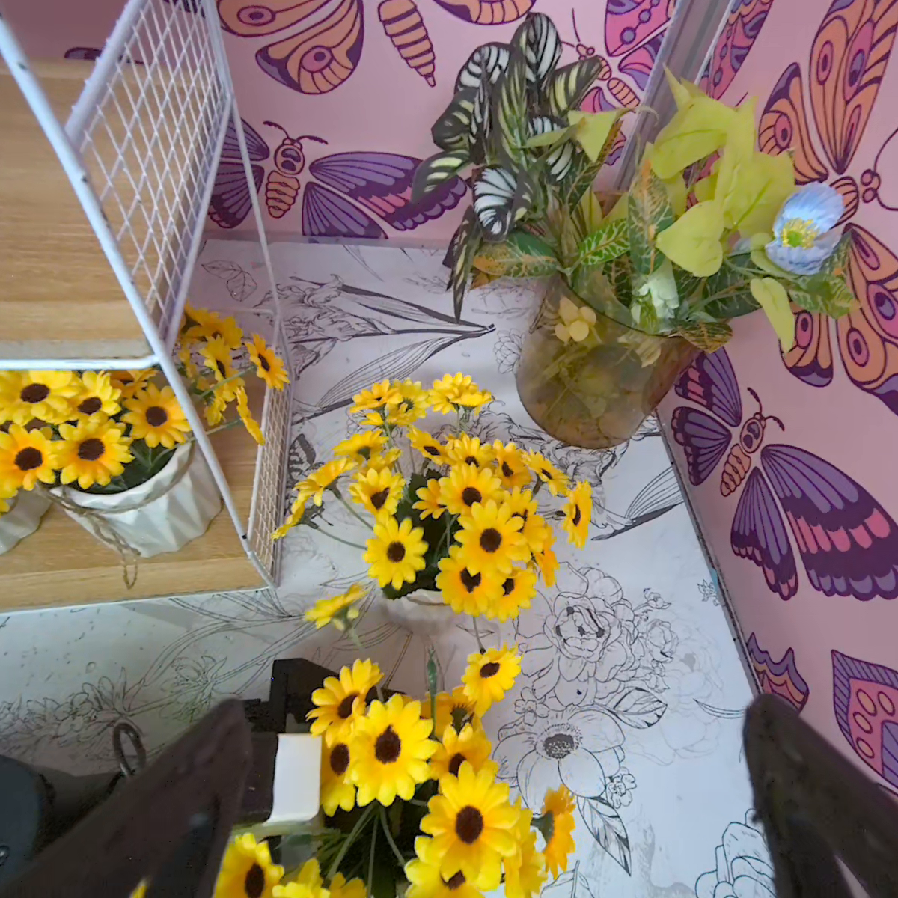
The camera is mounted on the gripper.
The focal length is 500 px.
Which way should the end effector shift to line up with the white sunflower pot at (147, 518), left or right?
My answer: left.
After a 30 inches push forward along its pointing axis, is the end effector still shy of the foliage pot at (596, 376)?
No
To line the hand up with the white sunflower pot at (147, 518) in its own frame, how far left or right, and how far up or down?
Move 9.3 inches left and 4.2 inches down.
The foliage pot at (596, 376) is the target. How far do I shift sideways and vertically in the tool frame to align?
Move the gripper 3.2 inches right and 2.3 inches down.
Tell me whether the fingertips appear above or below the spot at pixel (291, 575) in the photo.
In the photo, the fingertips are below the spot at pixel (291, 575).
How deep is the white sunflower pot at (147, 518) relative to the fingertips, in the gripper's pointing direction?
8.5 inches from the fingertips.
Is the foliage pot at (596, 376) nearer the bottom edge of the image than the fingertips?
No.
